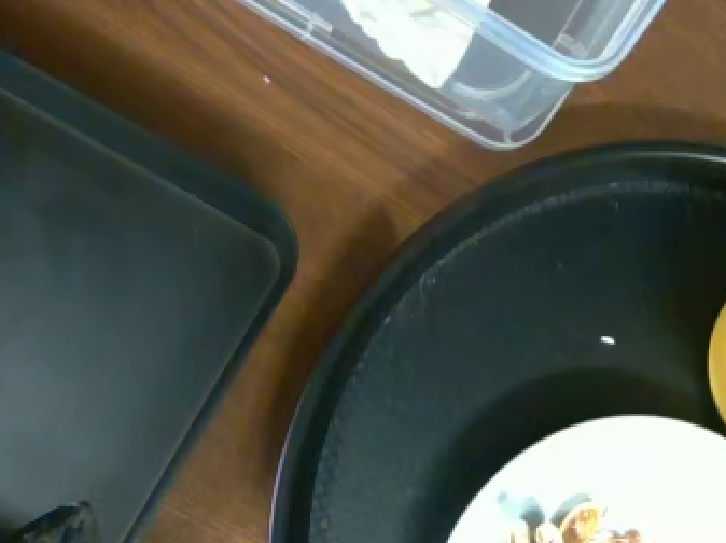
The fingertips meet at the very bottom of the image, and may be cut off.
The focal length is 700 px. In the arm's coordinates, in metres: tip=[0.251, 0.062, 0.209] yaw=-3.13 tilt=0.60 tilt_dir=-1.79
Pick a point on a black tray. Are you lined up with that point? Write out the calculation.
Black tray: at (604, 246)
Spot straight below the gripper: (366, 428)
Error right in the picture ≈ 0.110 m
Error up in the picture ≈ 0.086 m
Picture right, in the arm's axes = (cos(yaw), sin(yaw)) = (cos(-3.13), sin(-3.13)) = (-1.000, -0.012)
Picture up, in the arm's axes = (-sin(yaw), cos(yaw)) = (0.012, -1.000)
Move = error right × picture right + error up × picture up = 0.110 × (-1.000, -0.012) + 0.086 × (0.012, -1.000) = (-0.109, -0.087) m
Target = tip + move = (0.251, 0.062) + (-0.109, -0.087) = (0.142, -0.025) m
Distance to move = √((-0.109)² + (-0.087)²) = 0.139 m
Lined up (within 0.02 m)? 0.139 ≥ 0.02, so no
